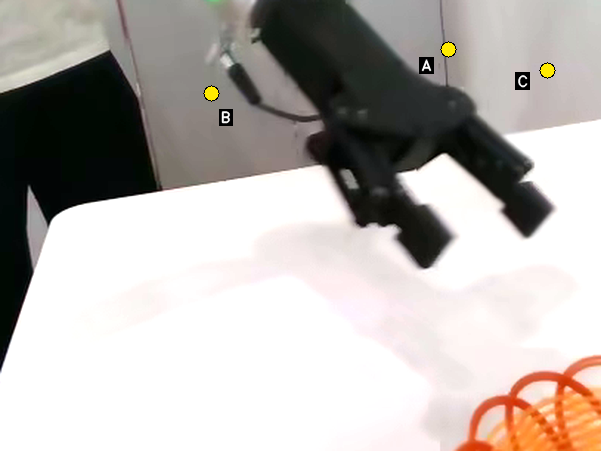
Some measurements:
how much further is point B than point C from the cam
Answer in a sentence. It's 0.6 meters deeper.
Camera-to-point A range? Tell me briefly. Roughly 2.0 meters from the viewpoint.
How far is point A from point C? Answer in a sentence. My estimate is 0.5 meters.
